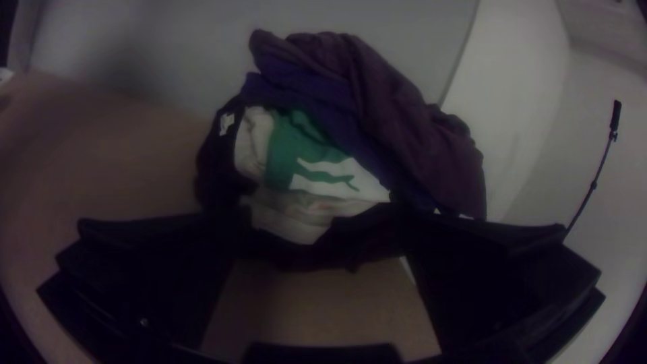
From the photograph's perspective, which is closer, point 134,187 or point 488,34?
point 134,187

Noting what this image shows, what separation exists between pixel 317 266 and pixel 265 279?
59 millimetres

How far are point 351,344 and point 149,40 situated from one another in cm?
80.2

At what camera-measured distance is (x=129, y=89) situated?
20.23 inches

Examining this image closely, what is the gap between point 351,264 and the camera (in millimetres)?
232

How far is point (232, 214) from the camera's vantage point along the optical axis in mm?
86

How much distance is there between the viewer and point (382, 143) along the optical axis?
195 millimetres

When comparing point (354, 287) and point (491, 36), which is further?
point (491, 36)

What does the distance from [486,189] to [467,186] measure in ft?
3.408

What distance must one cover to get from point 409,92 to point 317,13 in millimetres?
482

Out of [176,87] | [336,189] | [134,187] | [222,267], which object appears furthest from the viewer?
[176,87]

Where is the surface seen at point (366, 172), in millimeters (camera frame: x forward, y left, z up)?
(220, -41, -17)

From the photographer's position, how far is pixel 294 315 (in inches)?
7.10

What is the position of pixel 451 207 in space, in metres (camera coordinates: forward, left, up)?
(0.218, -0.138, -0.058)

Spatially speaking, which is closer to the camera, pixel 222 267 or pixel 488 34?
pixel 222 267

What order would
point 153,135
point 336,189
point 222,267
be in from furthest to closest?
point 153,135 > point 336,189 > point 222,267

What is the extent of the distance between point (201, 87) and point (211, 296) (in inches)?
25.32

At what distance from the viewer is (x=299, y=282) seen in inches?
8.78

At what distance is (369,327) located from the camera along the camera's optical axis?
0.623ft

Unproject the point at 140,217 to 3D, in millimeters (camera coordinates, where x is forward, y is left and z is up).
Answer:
(195, 209, -72)

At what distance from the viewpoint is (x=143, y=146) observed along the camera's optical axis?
306 millimetres

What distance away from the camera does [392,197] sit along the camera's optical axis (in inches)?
9.23

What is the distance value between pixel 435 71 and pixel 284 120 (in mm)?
665
